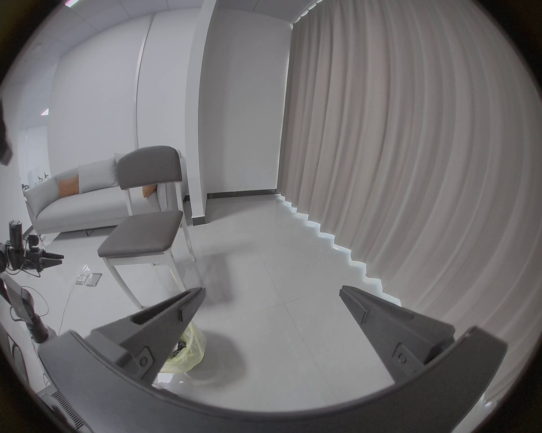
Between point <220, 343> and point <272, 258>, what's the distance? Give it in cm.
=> It's about 68.6 cm.
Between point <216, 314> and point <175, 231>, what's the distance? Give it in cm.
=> It's about 48.4 cm.
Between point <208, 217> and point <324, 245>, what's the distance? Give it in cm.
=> It's about 128.3 cm.
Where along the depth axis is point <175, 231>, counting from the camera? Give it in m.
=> 0.595 m.
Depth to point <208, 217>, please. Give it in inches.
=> Roughly 63.5 in from the viewpoint.
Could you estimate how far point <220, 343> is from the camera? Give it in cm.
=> About 53.6 cm from the camera.
